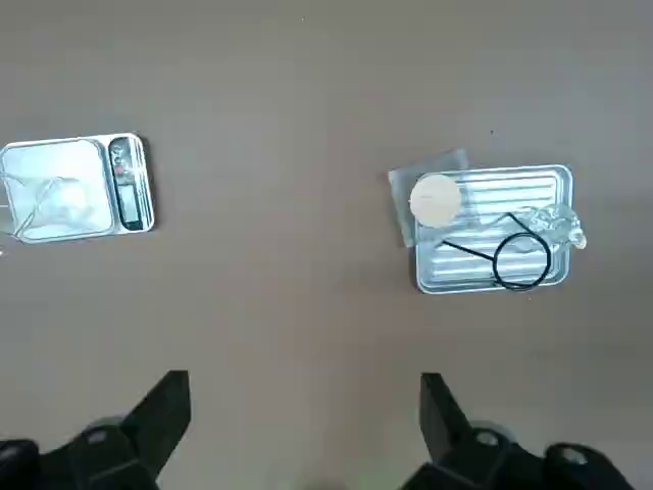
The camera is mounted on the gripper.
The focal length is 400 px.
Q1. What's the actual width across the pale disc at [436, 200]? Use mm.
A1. 85mm

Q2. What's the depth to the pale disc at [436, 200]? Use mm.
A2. 625mm

